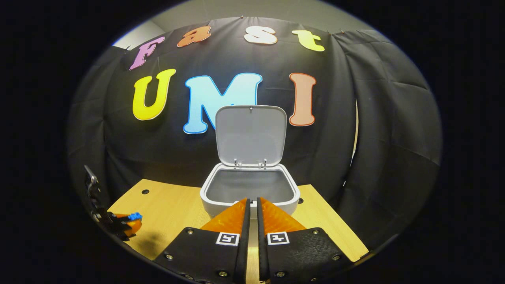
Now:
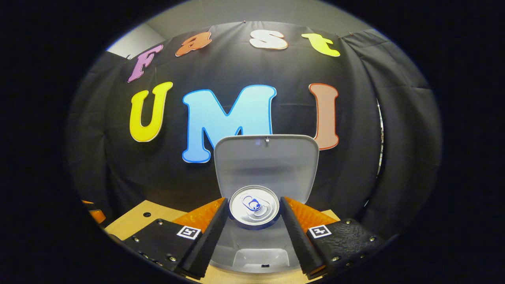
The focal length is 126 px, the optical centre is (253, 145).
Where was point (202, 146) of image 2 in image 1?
[201, 120]
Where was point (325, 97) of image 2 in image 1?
[303, 84]
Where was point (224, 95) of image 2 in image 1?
[220, 80]
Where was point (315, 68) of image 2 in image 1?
[299, 61]
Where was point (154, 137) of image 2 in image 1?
[157, 114]
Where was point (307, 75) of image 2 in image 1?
[290, 66]
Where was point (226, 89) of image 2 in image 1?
[222, 76]
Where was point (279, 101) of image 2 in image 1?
[264, 85]
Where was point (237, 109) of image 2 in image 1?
[230, 90]
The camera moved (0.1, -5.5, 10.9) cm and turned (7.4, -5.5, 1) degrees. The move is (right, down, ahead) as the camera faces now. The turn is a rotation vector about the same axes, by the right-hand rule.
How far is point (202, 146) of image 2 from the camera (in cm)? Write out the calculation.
Match in image 1: (201, 120)
Lens distortion: too large to triangulate
Estimated depth ≈ 41.5 cm
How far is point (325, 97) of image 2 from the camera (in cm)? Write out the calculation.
Match in image 1: (303, 84)
Lens distortion: too large to triangulate
Estimated depth ≈ 39.4 cm
